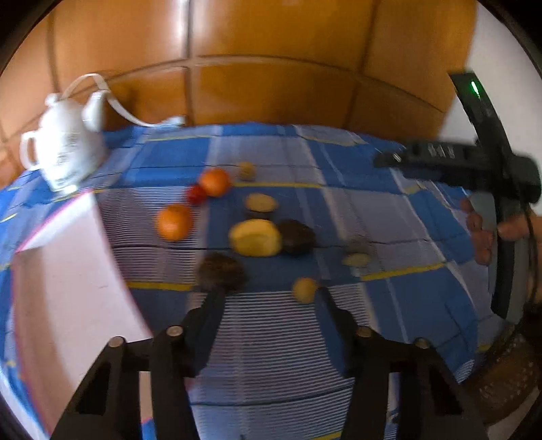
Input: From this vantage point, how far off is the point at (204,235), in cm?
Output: ~23 cm.
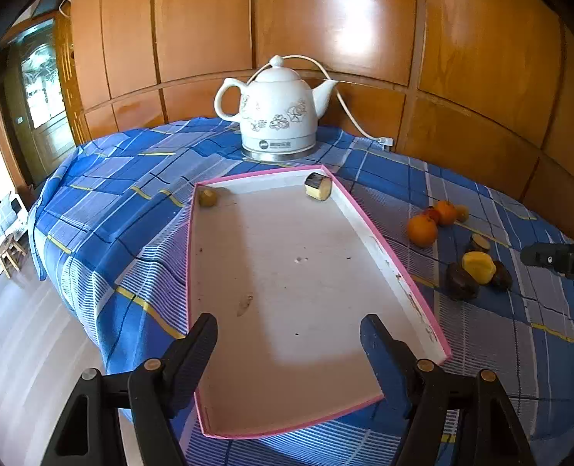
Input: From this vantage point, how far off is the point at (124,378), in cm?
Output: ~6 cm.
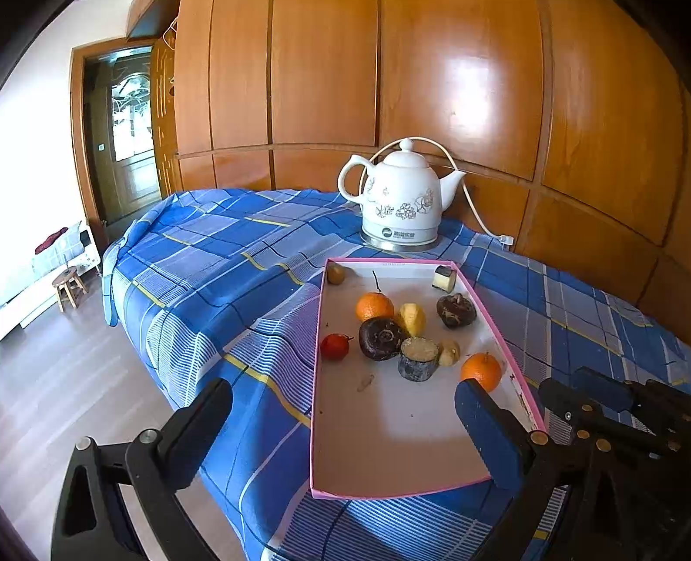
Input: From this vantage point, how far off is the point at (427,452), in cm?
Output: ~17 cm.
